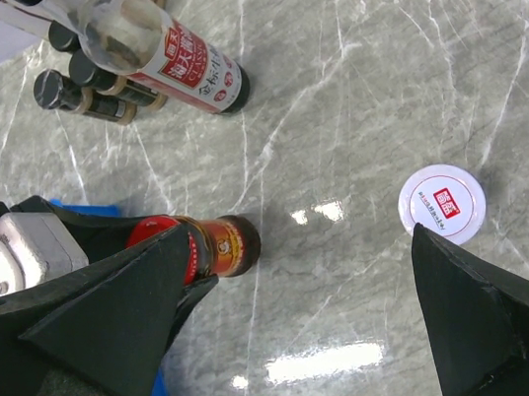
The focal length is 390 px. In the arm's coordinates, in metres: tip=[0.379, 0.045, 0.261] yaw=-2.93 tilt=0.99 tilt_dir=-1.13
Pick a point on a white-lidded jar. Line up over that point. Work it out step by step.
White-lidded jar: at (443, 198)
Spot straight below the gripper: (390, 225)
Offset right in the image ≈ 0.052 m
Offset up in the image ≈ 0.022 m
Image right, in the arm's axes = (cos(yaw), sin(yaw)) = (cos(-2.93), sin(-2.93)) = (-0.978, -0.210)
Image up, in the arm's axes = (-sin(yaw), cos(yaw)) = (0.210, -0.978)
Move = offset right × image right + offset up × image up = 0.052 × (-0.978, -0.210) + 0.022 × (0.210, -0.978) = (-0.046, -0.032) m
Target = tip + move = (0.379, 0.045) + (-0.046, -0.032) = (0.333, 0.013) m
Length of the move = √((-0.046)² + (-0.032)²) = 0.056 m
Lined up before the move (within 0.02 m)? 0.056 ≥ 0.02, so no
